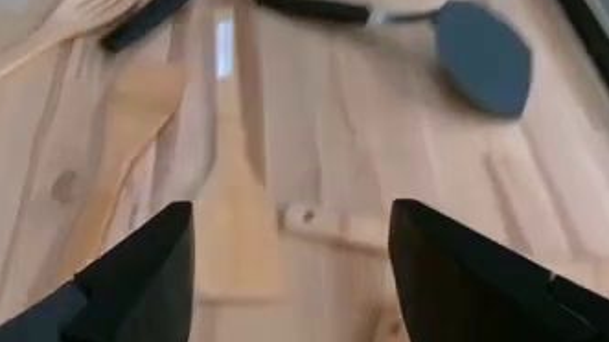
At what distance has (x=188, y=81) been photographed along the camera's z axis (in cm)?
52.0

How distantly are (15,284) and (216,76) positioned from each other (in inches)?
9.51

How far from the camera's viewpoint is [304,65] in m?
0.552

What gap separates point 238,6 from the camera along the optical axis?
1.947 feet

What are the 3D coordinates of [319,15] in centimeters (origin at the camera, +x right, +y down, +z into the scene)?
(1.4, -15.4, 58.5)

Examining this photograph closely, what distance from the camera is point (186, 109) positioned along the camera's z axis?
501mm

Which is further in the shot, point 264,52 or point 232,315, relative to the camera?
point 264,52

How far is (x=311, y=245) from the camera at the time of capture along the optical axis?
0.438 meters

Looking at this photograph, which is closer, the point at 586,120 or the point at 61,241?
the point at 61,241

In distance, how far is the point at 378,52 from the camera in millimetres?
574

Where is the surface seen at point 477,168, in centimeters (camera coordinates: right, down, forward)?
(13.9, -0.3, 50.3)

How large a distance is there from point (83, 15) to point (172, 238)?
53.0cm

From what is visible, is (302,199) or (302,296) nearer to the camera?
(302,296)

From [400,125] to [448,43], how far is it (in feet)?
0.296

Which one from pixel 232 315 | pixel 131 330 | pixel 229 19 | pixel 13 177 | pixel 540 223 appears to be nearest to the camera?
pixel 131 330

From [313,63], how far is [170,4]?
154 mm

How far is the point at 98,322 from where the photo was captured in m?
0.063

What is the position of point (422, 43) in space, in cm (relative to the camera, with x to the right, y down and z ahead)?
(11.4, -12.6, 59.1)

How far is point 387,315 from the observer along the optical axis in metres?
0.410

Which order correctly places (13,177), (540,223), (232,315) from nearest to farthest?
(232,315), (13,177), (540,223)

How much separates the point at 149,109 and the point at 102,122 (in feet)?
0.135

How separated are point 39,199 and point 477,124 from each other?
1.202 ft

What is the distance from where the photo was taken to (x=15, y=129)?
0.466 m
